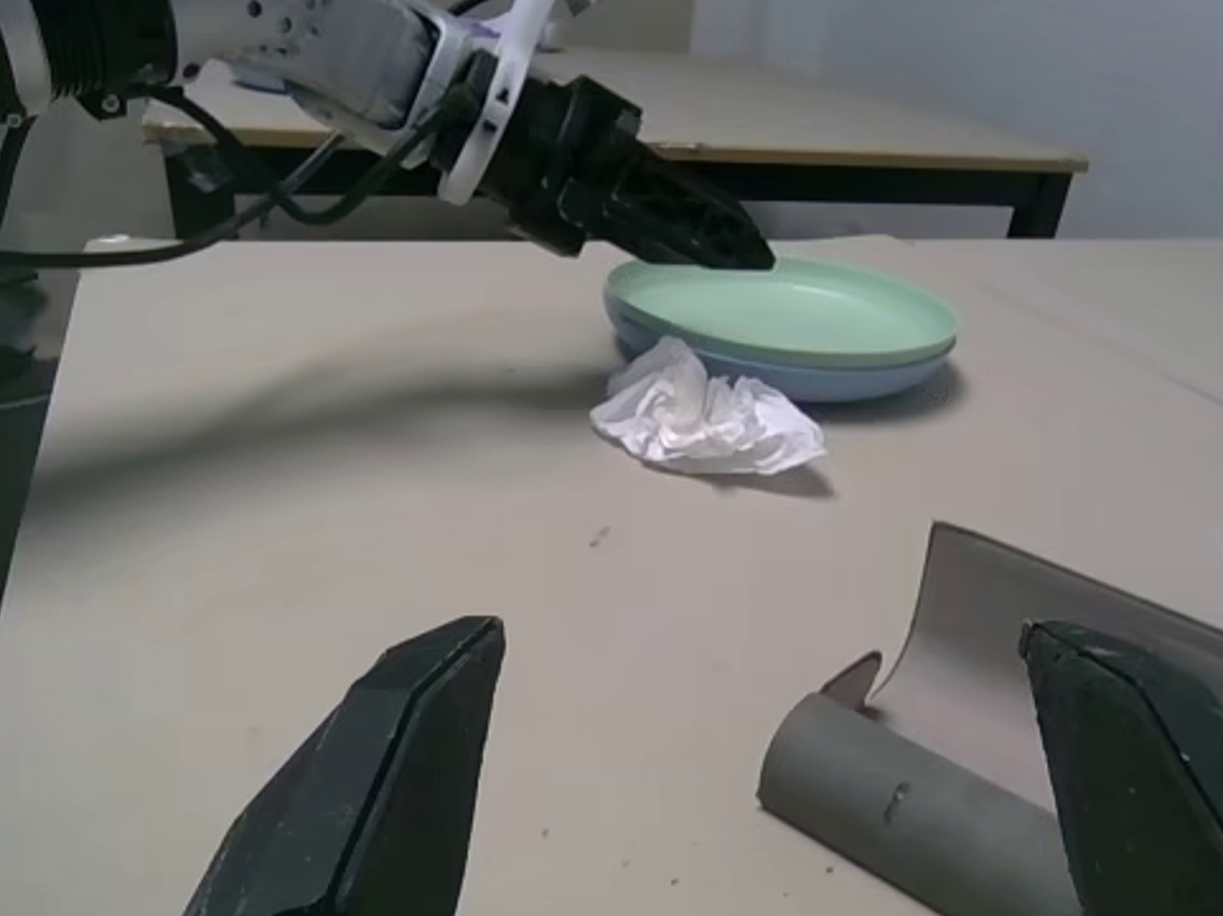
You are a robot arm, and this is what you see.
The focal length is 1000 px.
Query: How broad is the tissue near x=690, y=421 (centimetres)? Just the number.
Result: 4.5
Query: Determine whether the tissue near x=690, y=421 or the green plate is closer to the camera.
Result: tissue
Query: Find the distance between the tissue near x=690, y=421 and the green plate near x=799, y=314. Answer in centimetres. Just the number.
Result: 19.0
